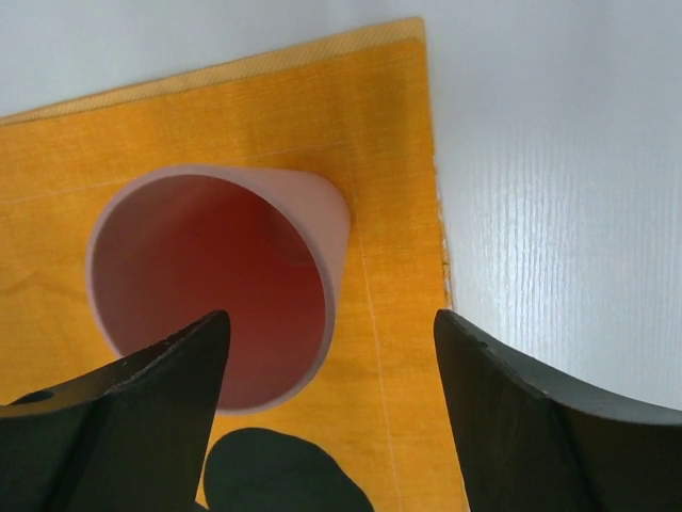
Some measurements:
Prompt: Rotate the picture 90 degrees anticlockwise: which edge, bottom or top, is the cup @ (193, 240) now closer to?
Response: Bottom.

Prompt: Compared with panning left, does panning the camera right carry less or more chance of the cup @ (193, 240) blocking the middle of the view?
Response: Less.

